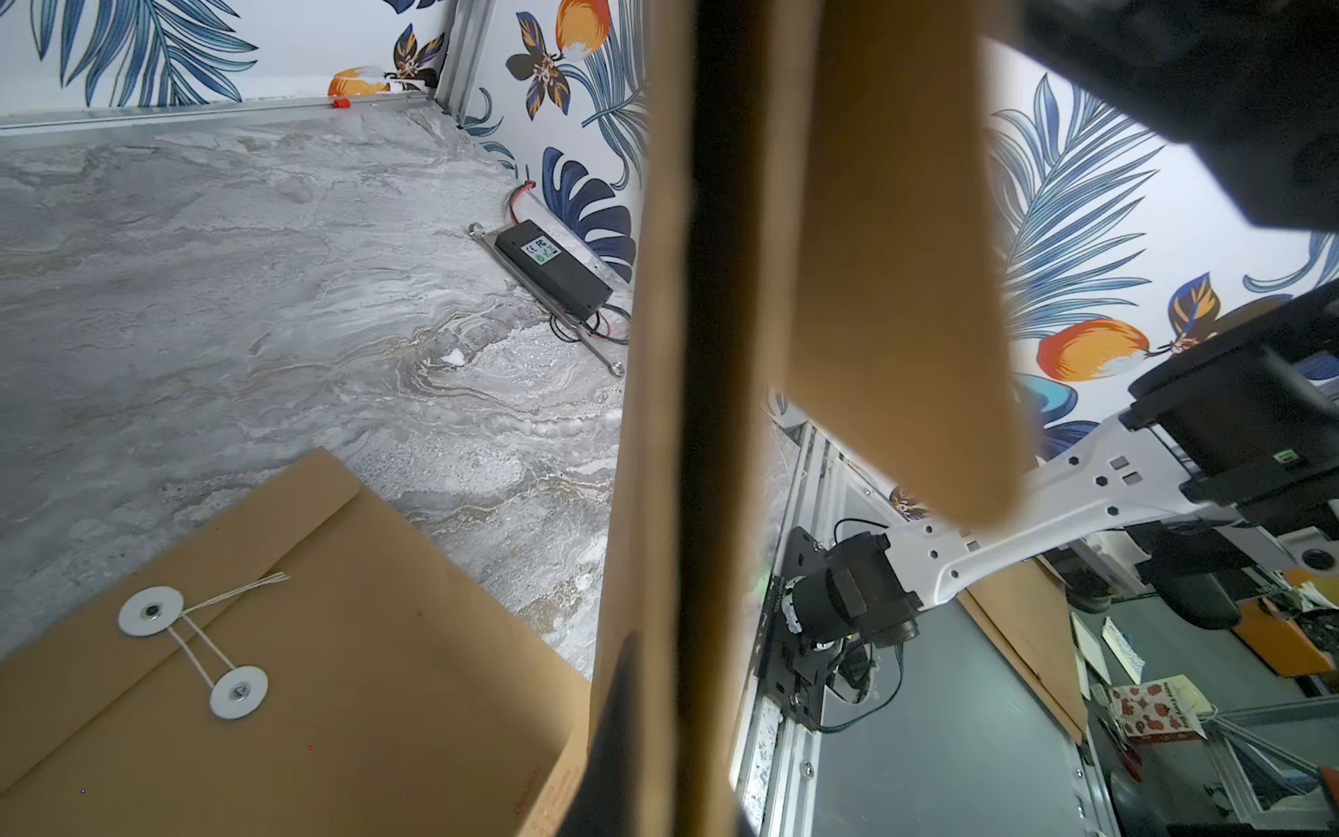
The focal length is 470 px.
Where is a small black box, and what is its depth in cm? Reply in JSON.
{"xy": [546, 263], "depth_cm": 57.5}
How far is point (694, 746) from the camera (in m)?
0.065
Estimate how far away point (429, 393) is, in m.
0.421
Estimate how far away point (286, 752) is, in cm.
25.6
